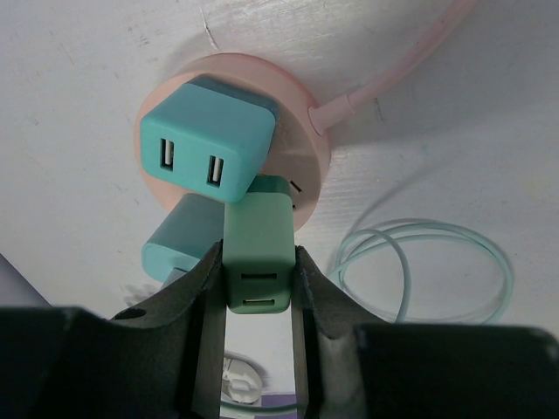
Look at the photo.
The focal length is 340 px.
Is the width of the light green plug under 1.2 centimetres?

no

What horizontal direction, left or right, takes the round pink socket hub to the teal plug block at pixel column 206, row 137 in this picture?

left

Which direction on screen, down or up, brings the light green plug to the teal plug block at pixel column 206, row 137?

up

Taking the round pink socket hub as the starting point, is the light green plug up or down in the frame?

down

